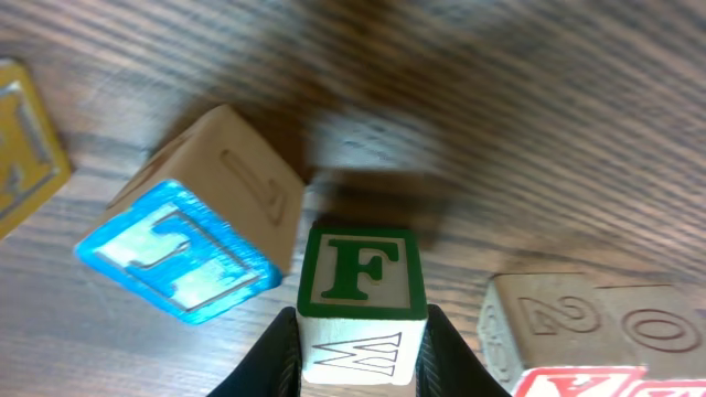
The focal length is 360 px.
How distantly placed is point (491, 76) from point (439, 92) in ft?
0.036

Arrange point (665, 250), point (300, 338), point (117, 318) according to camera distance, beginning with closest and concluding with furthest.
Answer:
1. point (300, 338)
2. point (665, 250)
3. point (117, 318)

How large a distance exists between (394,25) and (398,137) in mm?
24

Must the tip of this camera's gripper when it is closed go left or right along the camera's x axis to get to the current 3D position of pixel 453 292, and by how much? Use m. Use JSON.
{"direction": "right", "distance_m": 0.034}

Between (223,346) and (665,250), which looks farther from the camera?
(223,346)

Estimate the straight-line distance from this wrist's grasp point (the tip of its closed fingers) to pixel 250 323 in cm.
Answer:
5.2

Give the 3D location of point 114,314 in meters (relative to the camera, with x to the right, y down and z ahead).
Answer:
(-0.087, 0.042, 0.128)

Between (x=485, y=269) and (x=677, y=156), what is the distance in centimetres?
5.6

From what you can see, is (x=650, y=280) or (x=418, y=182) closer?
(x=418, y=182)

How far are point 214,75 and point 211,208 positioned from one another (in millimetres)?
32

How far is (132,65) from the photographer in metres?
0.074

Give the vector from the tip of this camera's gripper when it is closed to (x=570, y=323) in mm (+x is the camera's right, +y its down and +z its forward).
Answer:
(61, 1, 2)

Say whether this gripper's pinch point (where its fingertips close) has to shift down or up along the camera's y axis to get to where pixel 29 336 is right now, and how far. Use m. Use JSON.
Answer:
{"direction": "down", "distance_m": 0.020}

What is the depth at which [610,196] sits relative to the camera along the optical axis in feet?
0.308

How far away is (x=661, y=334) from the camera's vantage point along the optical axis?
105 millimetres

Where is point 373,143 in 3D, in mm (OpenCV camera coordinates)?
(5, -13, 85)

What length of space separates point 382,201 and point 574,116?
0.049m

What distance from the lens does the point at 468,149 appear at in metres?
0.086

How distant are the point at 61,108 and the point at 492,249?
0.380 ft

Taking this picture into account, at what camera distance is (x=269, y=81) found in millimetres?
76

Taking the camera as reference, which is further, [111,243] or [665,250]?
[665,250]

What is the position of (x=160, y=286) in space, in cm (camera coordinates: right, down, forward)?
(-3.8, 1.7, 7.1)

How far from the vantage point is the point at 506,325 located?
9.9cm

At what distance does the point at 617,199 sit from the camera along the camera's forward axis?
94 mm

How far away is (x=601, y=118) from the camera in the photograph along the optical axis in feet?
0.264

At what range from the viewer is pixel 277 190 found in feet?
0.260

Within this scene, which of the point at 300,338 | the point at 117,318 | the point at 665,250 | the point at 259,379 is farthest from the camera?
the point at 117,318
